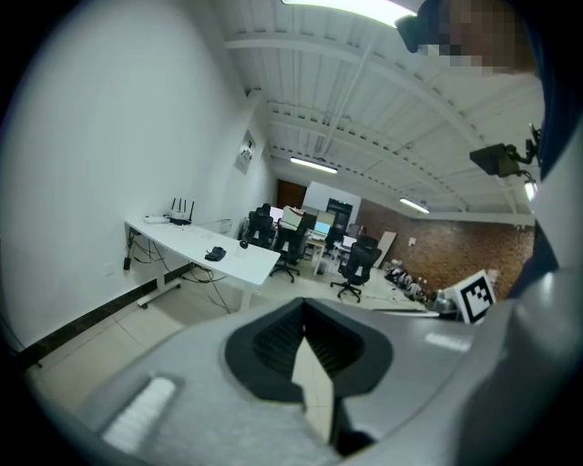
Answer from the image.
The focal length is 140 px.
### Please report the distance between the lens and the cloth @ <215, 254>. (in m) Reply in plain English.
The cloth @ <215, 254> sits about 0.69 m away.

### Pixel <390, 177>: how much farther than pixel <176, 282> (m)? Reply in plain English.
Pixel <390, 177> is farther by 1.95 m.

### How far away does pixel <223, 162> sit from the point where this was shot (m)? Reply in plain English.
Pixel <223, 162> sits about 1.60 m away.

### From this vantage point, how far off is pixel <227, 138> (m)? Reply in plain English.
1.57 m.

### Not the pixel distance, the real one: how far is the cloth @ <215, 254> from pixel <223, 162> (m)? Reply in plain English.
That's roughly 1.49 m.

### Quick one: depth of pixel <317, 238> (m)? Reply in plain English.
Roughly 3.02 m.

